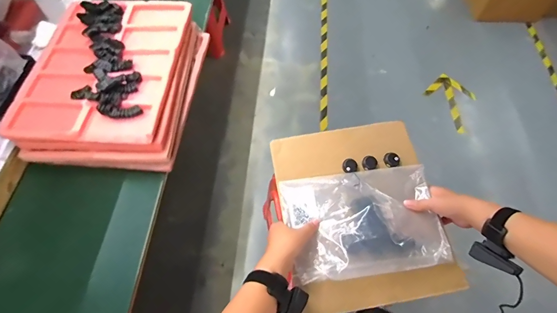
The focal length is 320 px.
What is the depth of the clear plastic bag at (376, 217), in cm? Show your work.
Edges: (295, 268), (450, 245)
True size: about 29.1 cm
Size in pixels = sqrt((450 - 295)^2 + (268 - 245)^2) = 157 px
Depth = focal length * true size / size in pixels = 320 * 29.1 / 157 = 59.3 cm
